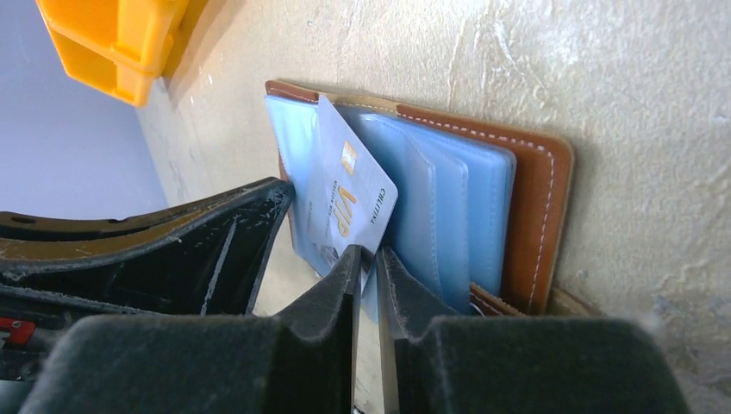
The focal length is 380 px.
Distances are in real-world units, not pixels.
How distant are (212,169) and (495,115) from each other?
31.0cm

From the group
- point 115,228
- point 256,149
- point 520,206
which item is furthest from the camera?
point 256,149

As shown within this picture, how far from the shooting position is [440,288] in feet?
0.398

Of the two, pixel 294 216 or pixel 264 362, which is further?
pixel 294 216

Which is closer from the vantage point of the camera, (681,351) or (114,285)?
(681,351)

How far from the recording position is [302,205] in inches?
7.59

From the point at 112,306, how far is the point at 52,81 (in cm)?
67.9

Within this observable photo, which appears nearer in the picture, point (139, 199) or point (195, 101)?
point (195, 101)

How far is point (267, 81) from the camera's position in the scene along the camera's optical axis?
0.620 ft

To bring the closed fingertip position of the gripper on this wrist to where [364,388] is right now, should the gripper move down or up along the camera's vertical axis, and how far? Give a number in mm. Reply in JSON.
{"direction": "down", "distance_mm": 92}

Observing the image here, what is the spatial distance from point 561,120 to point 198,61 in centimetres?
27.9

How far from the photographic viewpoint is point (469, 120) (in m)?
0.102

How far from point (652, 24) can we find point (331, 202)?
118 mm

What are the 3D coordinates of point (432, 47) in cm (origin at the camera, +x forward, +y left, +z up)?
(10.8, -1.7, 4.8)

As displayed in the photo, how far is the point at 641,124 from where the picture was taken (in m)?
0.074

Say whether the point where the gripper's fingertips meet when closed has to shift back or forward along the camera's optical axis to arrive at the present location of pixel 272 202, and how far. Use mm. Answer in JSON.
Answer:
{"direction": "forward", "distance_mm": 44}

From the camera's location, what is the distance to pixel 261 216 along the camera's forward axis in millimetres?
191

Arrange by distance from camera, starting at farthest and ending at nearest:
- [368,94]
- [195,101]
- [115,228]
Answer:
1. [195,101]
2. [115,228]
3. [368,94]

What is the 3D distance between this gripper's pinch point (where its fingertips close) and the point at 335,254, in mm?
26

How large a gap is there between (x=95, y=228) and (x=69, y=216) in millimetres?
631

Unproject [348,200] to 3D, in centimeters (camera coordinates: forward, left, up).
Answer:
(14.6, 0.9, 0.5)

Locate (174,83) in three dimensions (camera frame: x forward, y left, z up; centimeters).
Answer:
(36.0, 19.2, 12.6)

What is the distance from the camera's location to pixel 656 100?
0.071m

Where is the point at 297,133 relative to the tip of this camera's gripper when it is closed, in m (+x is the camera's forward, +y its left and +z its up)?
(0.021, 0.033, 0.052)

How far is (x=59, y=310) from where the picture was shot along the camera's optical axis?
132mm

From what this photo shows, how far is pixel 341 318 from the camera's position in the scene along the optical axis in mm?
83
